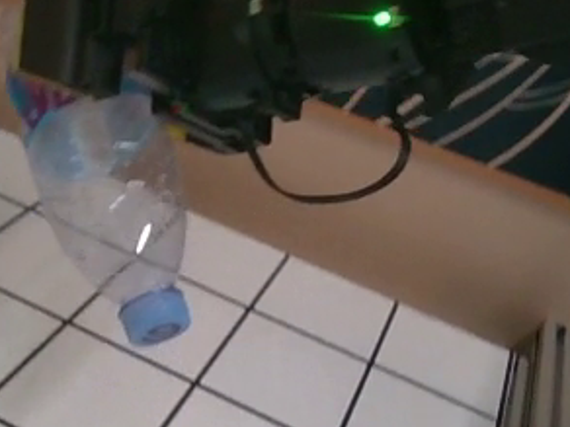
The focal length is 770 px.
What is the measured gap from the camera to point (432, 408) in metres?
0.549

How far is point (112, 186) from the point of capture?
0.392 meters

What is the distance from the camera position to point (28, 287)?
0.541m

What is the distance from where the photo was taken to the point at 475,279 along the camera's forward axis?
700 mm

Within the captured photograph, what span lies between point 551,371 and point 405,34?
1.395ft

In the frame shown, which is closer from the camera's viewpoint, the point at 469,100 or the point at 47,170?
the point at 47,170

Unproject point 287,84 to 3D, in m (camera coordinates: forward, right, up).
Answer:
(0.331, 0.001, 0.053)

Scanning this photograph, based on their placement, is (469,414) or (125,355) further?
(469,414)

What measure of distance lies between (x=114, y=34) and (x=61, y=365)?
24.0cm

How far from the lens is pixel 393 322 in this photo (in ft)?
2.055

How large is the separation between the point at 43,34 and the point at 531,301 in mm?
499

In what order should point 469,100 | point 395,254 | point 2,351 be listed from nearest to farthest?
point 2,351 < point 469,100 < point 395,254

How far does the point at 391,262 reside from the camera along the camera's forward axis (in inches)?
28.23

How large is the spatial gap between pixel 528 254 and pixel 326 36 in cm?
42.8

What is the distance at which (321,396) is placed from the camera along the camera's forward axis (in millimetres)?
529

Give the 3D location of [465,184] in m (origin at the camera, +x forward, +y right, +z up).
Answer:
(0.669, 0.150, 0.023)

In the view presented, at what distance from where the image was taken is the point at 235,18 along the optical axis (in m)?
0.328

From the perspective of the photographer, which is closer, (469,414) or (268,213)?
(469,414)

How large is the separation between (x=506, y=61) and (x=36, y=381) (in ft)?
1.380

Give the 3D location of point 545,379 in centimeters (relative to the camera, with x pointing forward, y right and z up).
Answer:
(61.8, 20.6, -13.2)

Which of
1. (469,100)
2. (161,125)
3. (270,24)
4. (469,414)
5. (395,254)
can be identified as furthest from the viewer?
(395,254)

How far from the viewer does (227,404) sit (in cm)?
49.6

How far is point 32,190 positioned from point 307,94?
38.3cm
